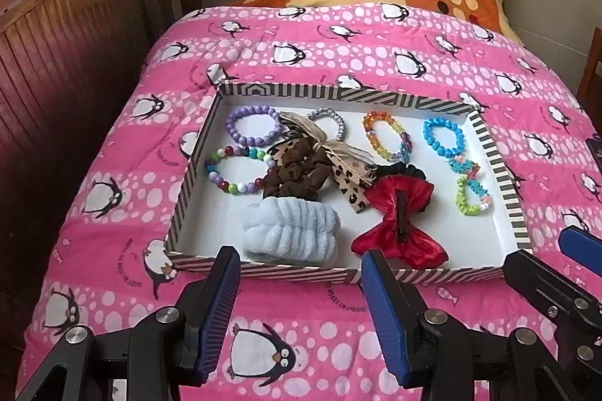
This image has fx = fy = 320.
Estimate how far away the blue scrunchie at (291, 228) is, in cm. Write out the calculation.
Actual size ≈ 7.5 cm
Edges: (243, 227), (337, 234)
Size in the image = √((337 - 243)² + (234 - 227)²) = 94 px
Depth = focal length × actual size / size in the image = 320 × 7.5 / 94 = 25.5 cm
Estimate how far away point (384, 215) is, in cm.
28.0
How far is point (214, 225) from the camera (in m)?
0.287
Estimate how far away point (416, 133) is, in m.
0.375
